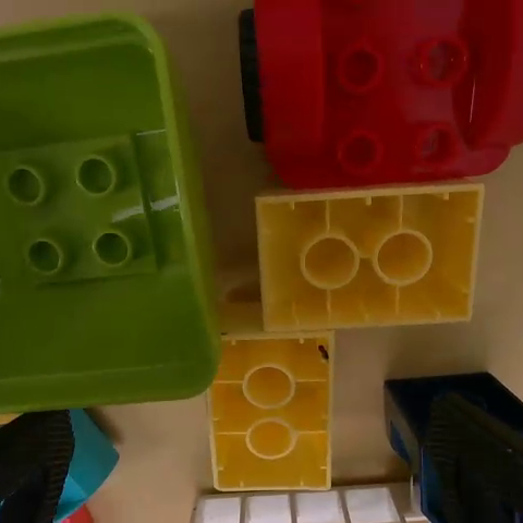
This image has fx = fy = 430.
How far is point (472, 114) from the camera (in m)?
0.09
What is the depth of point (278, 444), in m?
0.11
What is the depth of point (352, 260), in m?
0.10
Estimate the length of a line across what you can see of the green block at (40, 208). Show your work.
Actual size ≈ 6.7 cm
Edge pixels: (25, 27), (58, 409)
Size in the image = √((58 - 25)² + (409 - 27)²) = 383 px
